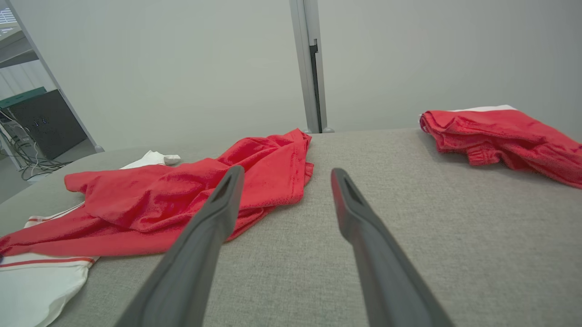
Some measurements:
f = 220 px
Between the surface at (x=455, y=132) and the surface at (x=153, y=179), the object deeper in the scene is the surface at (x=153, y=179).
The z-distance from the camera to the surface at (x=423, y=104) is 24 inches.
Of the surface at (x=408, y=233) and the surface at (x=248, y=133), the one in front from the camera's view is the surface at (x=408, y=233).
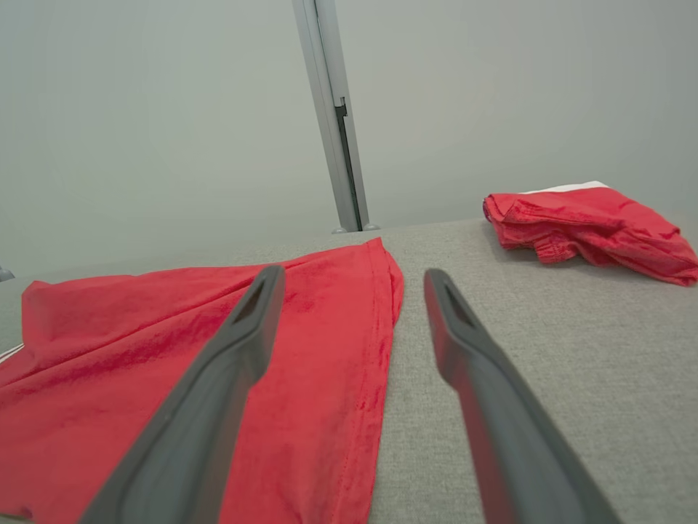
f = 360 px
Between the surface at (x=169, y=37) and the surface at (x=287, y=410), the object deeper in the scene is the surface at (x=169, y=37).
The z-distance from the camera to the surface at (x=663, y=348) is 9 inches.
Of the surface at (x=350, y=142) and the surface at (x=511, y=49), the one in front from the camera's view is the surface at (x=511, y=49).
